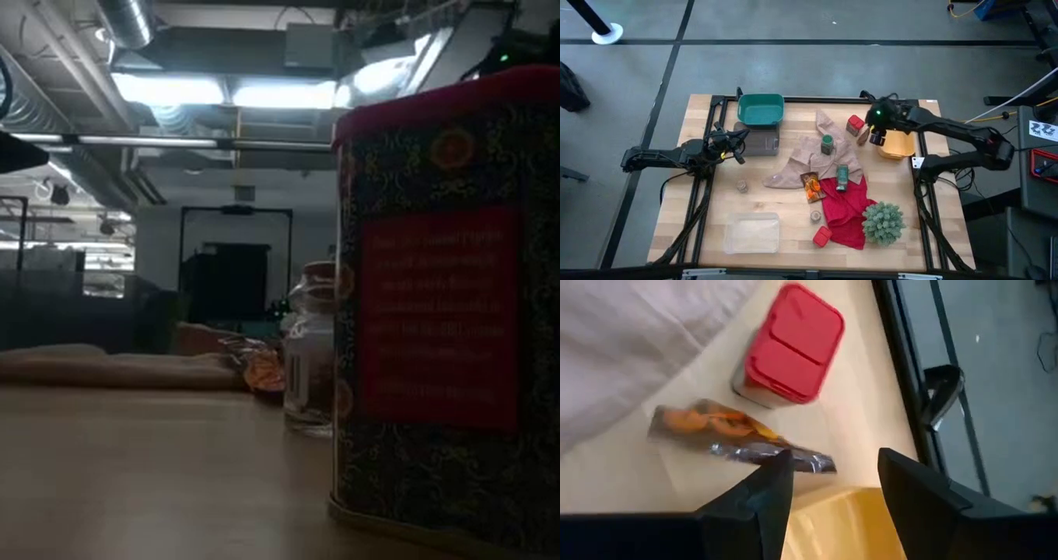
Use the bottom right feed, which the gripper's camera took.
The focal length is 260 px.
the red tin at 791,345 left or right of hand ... left
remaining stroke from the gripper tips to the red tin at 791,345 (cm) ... 6.6
